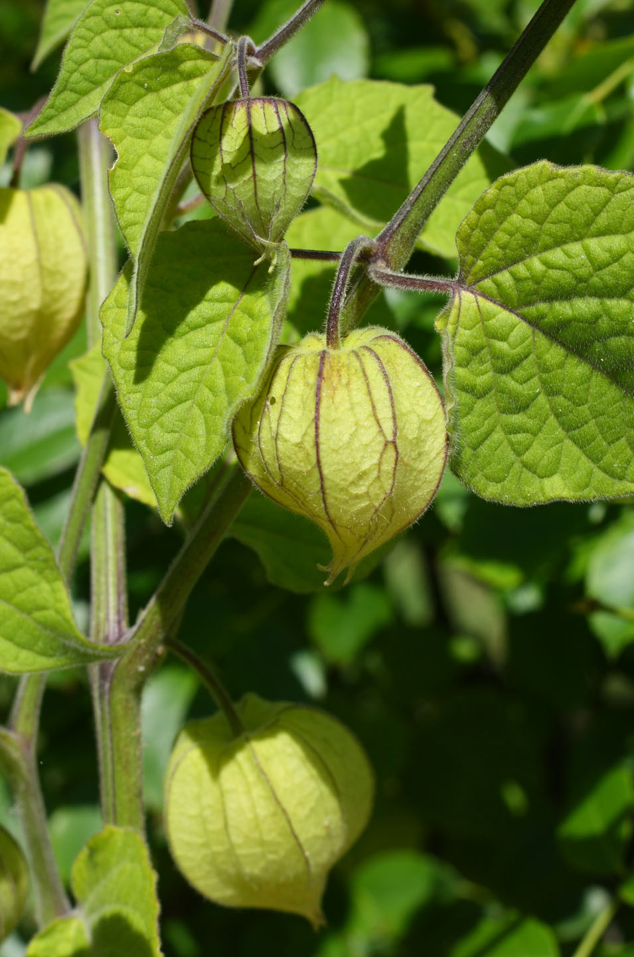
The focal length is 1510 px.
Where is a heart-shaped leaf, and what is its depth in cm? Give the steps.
Location: (193, 349)
Edges: (164, 519), (222, 223)
Apparent size = sqrt((222 - 164)^2 + (519 - 223)^2) = 302 px
Actual size ≈ 4.6 cm
Distance from the camera = focal length * actual size / apparent size = 1510 * 4.6 / 302 = 23.0 cm
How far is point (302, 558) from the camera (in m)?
0.311
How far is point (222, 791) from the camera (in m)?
0.305
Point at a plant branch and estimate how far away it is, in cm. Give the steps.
Location: (186, 570)
Edges: (129, 670), (242, 471)
Apparent size = sqrt((242 - 129)^2 + (670 - 471)^2) = 229 px
Actual size ≈ 4.2 cm
Distance from the camera = focal length * actual size / apparent size = 1510 * 4.2 / 229 = 27.7 cm
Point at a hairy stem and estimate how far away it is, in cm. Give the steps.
Location: (108, 537)
Edges: (93, 125), (123, 824)
Apparent size = sqrt((123 - 93)^2 + (824 - 125)^2) = 700 px
Actual size ≈ 14.2 cm
Distance from the camera = focal length * actual size / apparent size = 1510 * 14.2 / 700 = 30.6 cm
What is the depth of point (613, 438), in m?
0.242
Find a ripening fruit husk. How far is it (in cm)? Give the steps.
Location: (348, 439)
Edges: (323, 336), (348, 577)
Apparent size = sqrt((348 - 323)^2 + (577 - 336)^2) = 242 px
Actual size ≈ 3.8 cm
Distance from the camera = focal length * actual size / apparent size = 1510 * 3.8 / 242 = 23.7 cm
